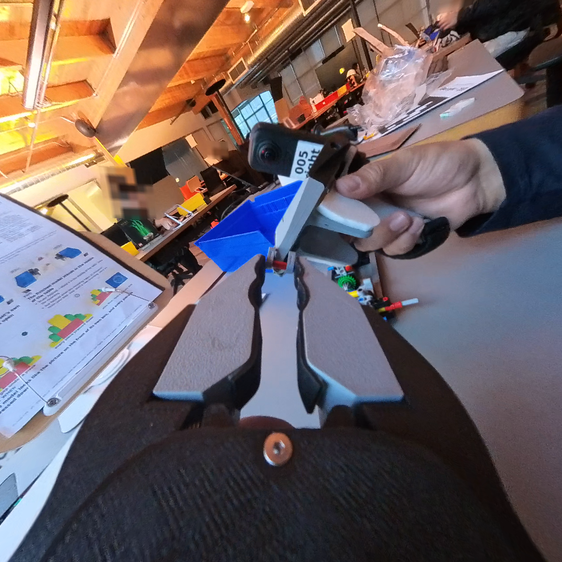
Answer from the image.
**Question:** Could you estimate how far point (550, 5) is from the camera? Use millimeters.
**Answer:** 1811 mm

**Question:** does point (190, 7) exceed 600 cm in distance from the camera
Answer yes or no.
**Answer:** no

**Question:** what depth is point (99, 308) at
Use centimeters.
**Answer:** 43.6 cm

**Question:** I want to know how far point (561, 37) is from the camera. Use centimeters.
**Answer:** 68.2 cm

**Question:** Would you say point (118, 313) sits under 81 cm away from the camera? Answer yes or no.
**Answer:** yes

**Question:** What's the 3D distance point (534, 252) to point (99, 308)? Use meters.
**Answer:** 0.610 m

